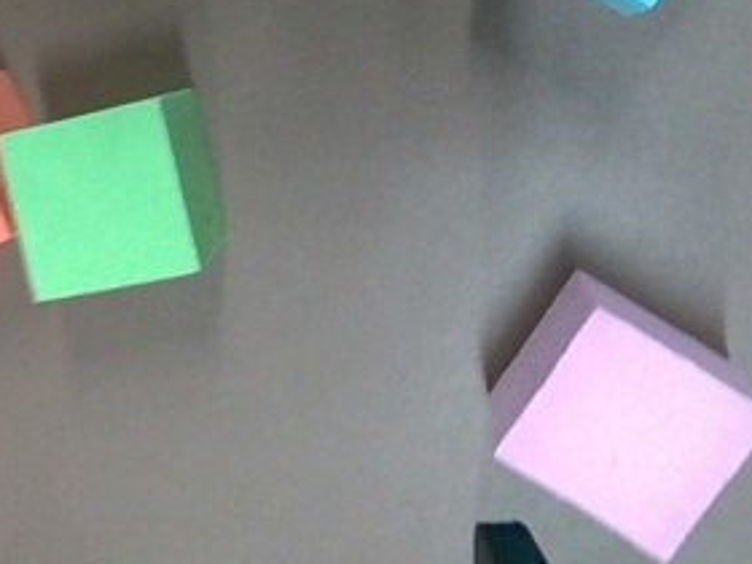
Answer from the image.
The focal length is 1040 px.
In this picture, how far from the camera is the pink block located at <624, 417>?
32 cm
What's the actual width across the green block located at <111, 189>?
8 cm
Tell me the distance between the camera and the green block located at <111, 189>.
35 cm
